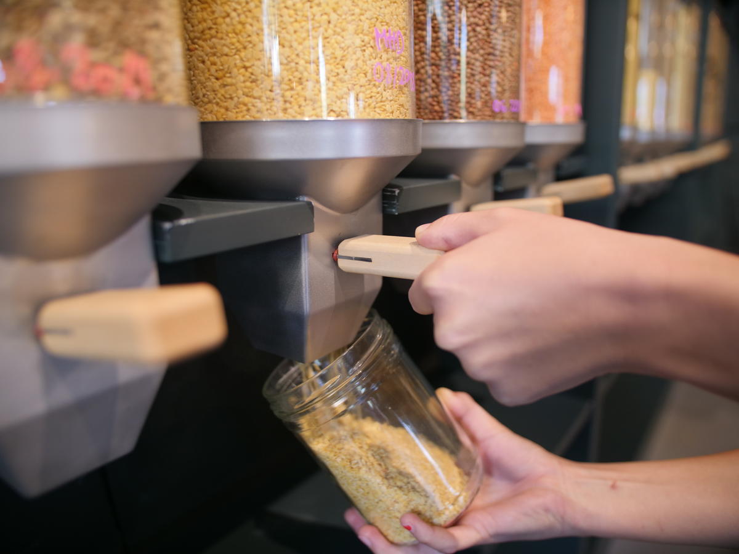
Please verify whether the lens is less than 25 centimetres from the glass jar @ (378, 431).
=> Nope.
For the log: distance between the spot at (720, 289) and the glass jar @ (378, 431) in cm? Round it.
=> 24
How do the spot at (600, 346) and the spot at (435, 50) compare, which is closer to the camera?
=> spot at (600, 346)
Let me know the depth of the spot at (619, 261). In cm, please. Round it.
=> 41
How far does the spot at (720, 289) lie from the point of view of this shot in cm? Round it.
=> 41
